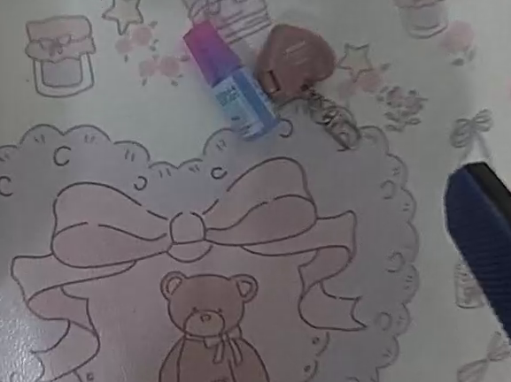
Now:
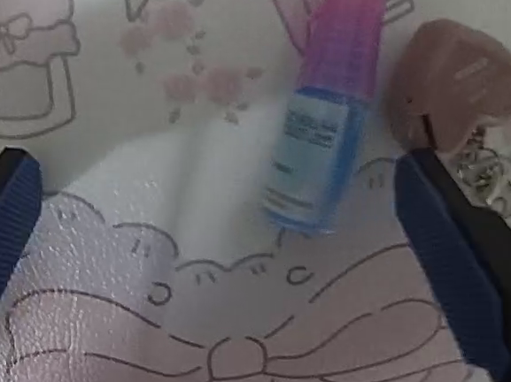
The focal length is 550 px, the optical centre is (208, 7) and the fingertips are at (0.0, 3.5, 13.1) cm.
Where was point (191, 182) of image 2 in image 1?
[155, 117]
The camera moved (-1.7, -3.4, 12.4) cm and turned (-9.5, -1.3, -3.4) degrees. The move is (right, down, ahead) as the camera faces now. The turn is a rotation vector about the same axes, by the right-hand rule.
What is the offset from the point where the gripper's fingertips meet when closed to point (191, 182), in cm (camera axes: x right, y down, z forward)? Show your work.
Same point in image 1: (155, 117)
Lens distortion: small
With the camera's turn undone = (155, 117) rotated by (9.5, 1.3, 3.4) degrees = (165, 21)
Parallax in y = 21 - 182 = -161 px
Pixels from centre = 21 - 7 = 14 px
Depth = (focal length * move down - pixels from centre * move ahead) / parallax = (550 * (-3.4) - 14 * 12.4) / (-161) = (-1870 - 173.6) / (-161) = -2043.6 / (-161) = 12.7 cm
Right of the camera: about -0.4 cm
Down from the camera: about 4.2 cm
From the fingertips = (right, down, depth) - fingertips = (-0.4, 4.2, 12.7) - (0.0, 3.5, 13.1) = (-0.4, 0.7, -0.4) cm
Between the fingers? yes
